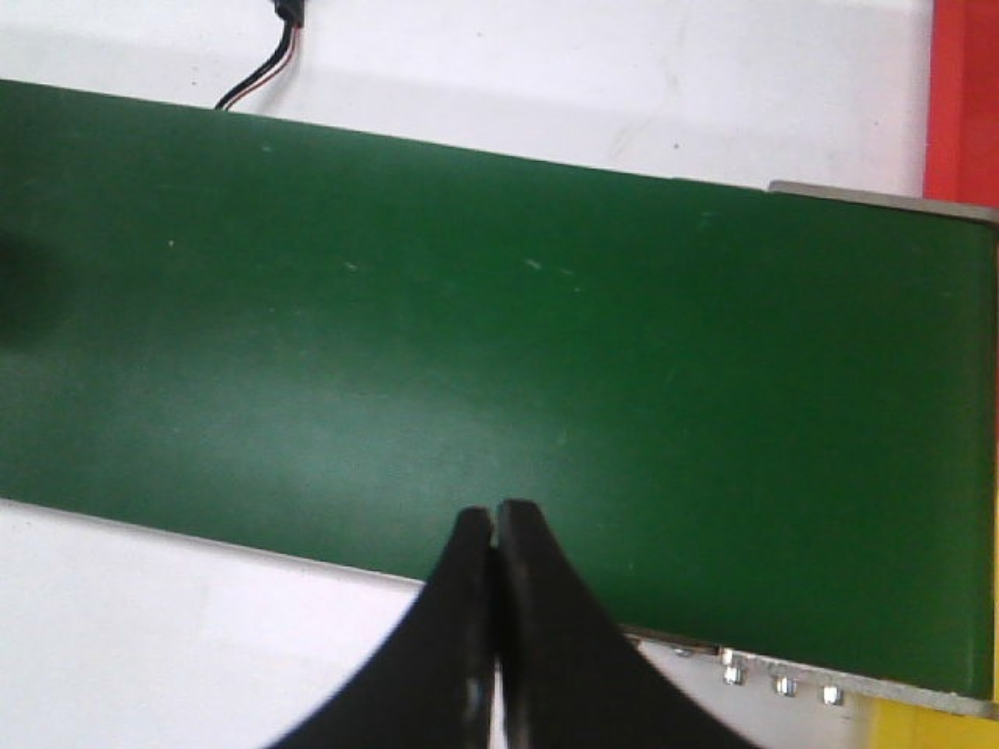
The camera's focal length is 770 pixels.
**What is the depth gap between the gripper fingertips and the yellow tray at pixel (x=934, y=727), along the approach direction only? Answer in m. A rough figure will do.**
0.11 metres

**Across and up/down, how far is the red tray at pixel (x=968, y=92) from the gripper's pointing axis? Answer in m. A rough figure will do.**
right by 0.21 metres / up by 0.06 metres

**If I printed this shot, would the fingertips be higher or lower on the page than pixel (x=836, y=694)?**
higher

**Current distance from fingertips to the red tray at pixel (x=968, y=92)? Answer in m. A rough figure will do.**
0.35 metres

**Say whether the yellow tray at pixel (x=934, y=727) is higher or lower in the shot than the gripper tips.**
lower

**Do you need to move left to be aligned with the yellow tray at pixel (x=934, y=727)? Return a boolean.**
false

